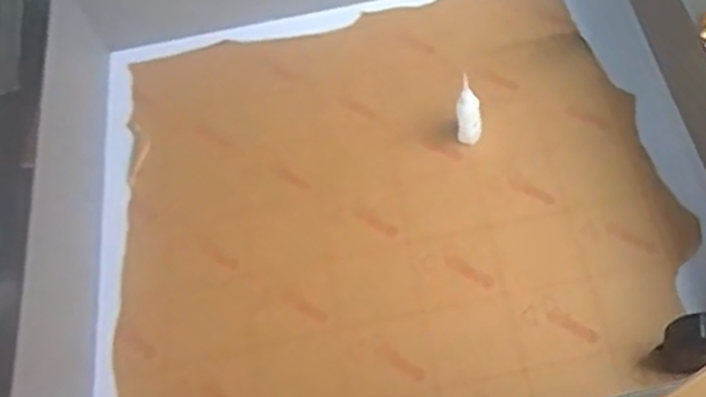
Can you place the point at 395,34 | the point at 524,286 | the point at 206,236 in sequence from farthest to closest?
the point at 395,34
the point at 206,236
the point at 524,286

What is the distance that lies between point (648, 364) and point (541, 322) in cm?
12.6

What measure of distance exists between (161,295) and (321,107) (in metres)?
0.337

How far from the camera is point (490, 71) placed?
1114mm

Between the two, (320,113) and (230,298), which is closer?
(230,298)

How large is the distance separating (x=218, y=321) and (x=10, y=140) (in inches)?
17.80

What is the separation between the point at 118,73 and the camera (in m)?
1.193

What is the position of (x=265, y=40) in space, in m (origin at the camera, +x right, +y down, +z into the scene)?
(-0.119, -0.223, 1.229)

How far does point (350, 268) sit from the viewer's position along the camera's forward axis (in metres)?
0.983

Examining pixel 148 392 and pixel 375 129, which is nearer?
pixel 148 392

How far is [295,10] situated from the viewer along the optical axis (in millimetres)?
1234

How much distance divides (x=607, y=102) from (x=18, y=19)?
858 millimetres

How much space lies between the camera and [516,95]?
108.6 centimetres

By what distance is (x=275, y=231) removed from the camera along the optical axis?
3.397ft

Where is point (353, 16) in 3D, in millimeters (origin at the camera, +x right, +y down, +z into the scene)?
(7, -261, 1225)

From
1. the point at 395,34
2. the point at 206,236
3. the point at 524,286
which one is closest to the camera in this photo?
the point at 524,286

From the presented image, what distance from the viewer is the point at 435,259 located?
96.4cm

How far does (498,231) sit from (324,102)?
32.4 centimetres

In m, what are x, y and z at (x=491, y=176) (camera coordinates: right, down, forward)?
(0.178, -0.028, 1.020)

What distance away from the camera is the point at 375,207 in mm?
1040

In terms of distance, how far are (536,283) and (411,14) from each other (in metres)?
0.480

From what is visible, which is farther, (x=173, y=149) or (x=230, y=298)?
(x=173, y=149)

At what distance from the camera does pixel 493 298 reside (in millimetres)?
913
